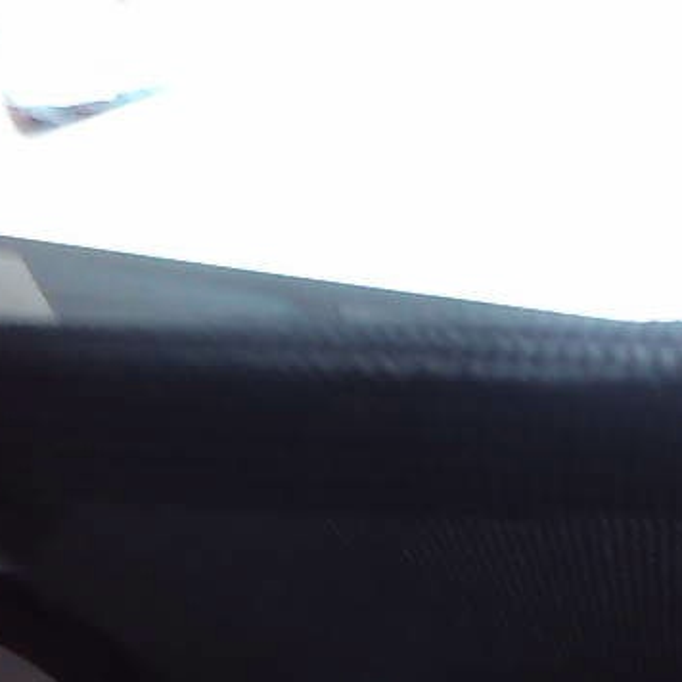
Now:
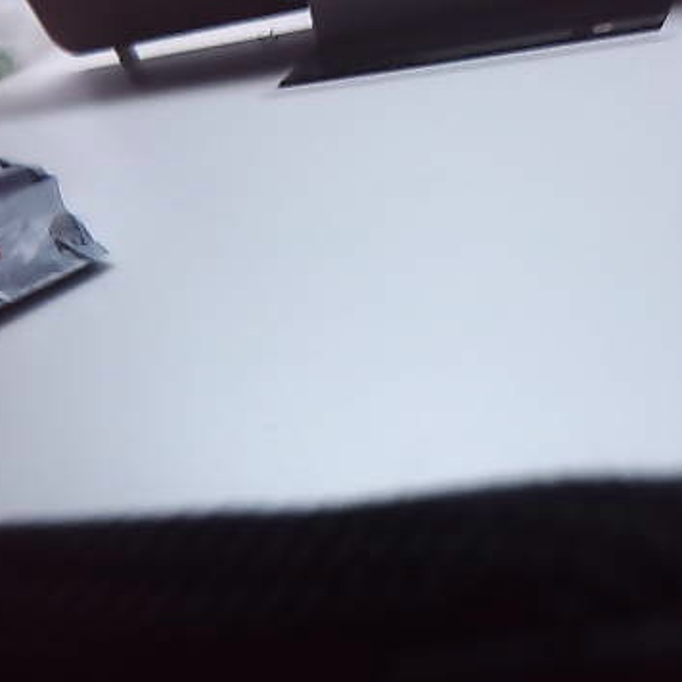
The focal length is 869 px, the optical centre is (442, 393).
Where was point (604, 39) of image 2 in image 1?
out of view
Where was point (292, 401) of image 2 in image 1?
[431, 150]
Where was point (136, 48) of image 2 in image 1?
out of view
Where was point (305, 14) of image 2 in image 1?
out of view
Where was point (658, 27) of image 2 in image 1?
out of view
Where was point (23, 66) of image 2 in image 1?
out of view
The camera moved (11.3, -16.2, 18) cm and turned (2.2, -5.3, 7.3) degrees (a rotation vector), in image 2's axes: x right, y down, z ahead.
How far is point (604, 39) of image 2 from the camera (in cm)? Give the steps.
Match in image 1: out of view, so can't triangulate
Depth by eye ≈ 70.1 cm
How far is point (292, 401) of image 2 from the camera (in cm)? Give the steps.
Match in image 1: (431, 150)
Lens distortion: small
With the camera's turn undone = (431, 150) rotated by (-2.2, 5.3, -7.3) degrees = (483, 183)
Disparity in y = 183 - 401 = -218 px
Pixels from centre = 183 - 393 = -210 px
Depth = (focal length · move down - pixels from centre · move ahead) / disparity = (869 · (-16.2) - (-210) · 18) / (-218) = (-14077.8 - (-3780)) / (-218) = -10297.8 / (-218) = 47.2 cm
